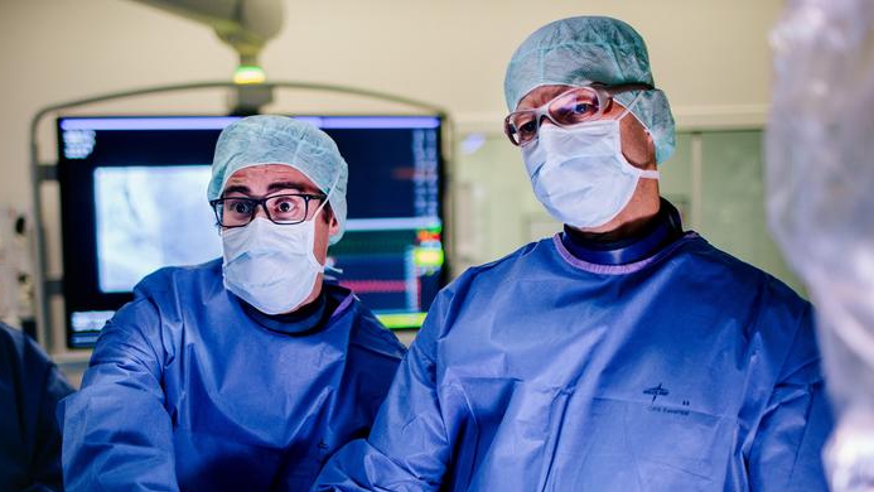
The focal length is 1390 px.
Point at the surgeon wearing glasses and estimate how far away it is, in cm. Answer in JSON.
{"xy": [230, 404], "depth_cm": 189.8}
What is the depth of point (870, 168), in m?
1.122
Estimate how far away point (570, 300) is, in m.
1.669
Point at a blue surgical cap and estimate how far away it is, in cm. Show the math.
Location: (593, 66)
Opposite edges: (524, 41), (670, 106)
Apparent size = sqrt((670 - 524)**2 + (106 - 41)**2) = 160 px
Real size ~ 19.3 cm
Depth = focal length * real size / apparent size = 1390 * 19.3 / 160 = 167.7 cm
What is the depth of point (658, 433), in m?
1.574
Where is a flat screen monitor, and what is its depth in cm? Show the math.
Location: (175, 215)
Opposite edges: (62, 207), (440, 207)
Apparent size = 440 - 62 = 378 px
Real size ~ 82.8 cm
Depth = focal length * real size / apparent size = 1390 * 82.8 / 378 = 304.5 cm
